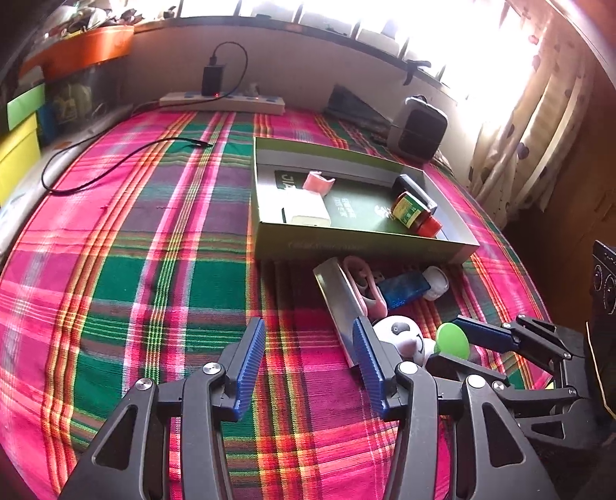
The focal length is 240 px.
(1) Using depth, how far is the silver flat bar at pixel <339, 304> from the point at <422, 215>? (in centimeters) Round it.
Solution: 15 cm.
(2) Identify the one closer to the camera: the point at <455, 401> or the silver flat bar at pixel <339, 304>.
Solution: The point at <455, 401>.
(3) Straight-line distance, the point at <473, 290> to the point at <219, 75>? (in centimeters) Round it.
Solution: 54 cm.
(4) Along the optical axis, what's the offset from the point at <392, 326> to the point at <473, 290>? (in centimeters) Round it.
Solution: 8 cm.
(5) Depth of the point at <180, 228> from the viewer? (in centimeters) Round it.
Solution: 17 cm.
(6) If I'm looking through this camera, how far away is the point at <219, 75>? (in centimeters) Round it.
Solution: 33 cm.
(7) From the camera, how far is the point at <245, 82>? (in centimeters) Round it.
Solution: 41 cm.
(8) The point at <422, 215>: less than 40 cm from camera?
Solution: Yes.
